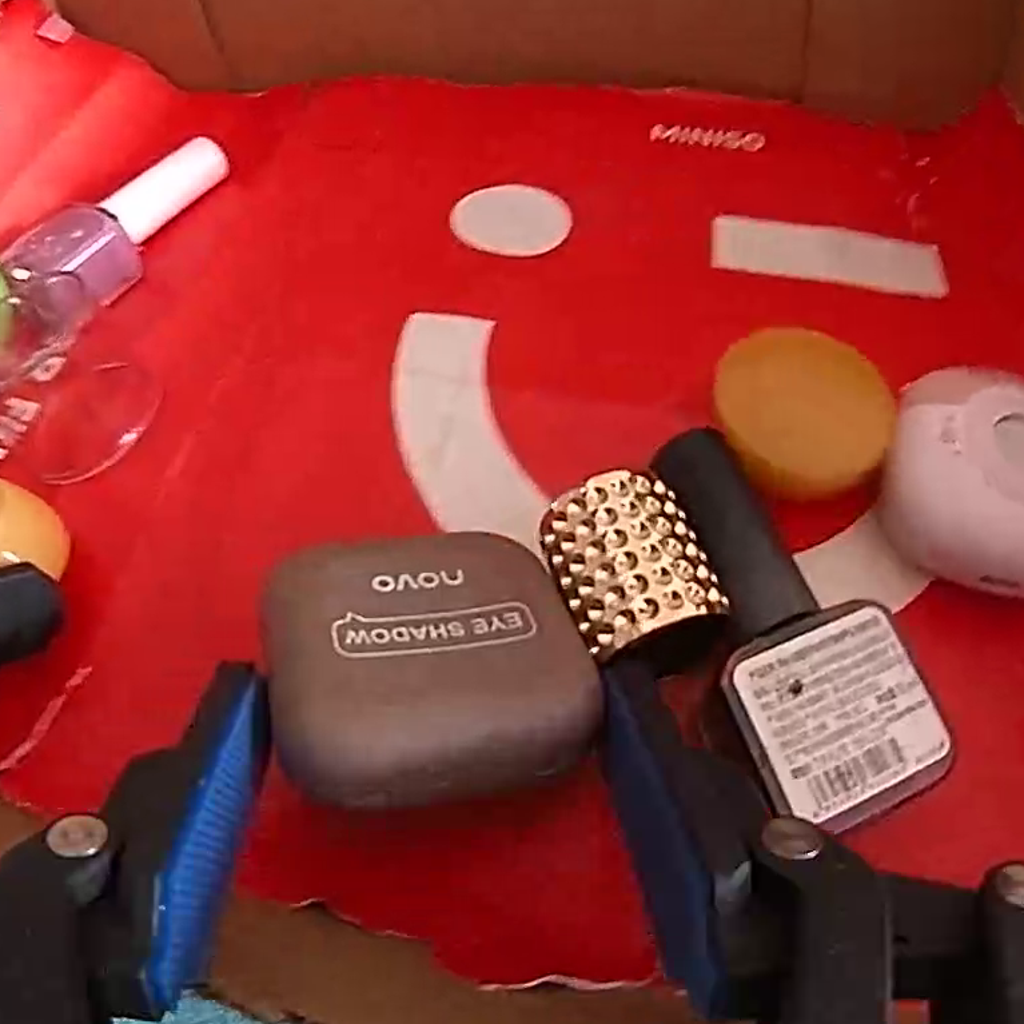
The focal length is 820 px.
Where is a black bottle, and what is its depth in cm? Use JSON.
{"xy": [816, 681], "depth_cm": 11.2}
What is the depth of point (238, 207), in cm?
23.5
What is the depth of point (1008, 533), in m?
0.120
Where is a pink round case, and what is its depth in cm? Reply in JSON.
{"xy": [1000, 483], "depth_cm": 12.2}
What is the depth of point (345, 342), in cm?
19.3
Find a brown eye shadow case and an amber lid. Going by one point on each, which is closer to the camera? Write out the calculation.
Brown eye shadow case: pixel (429, 669), depth ≈ 10.9 cm
Amber lid: pixel (803, 395), depth ≈ 14.9 cm
Depths: 10.9 < 14.9
Closer: brown eye shadow case
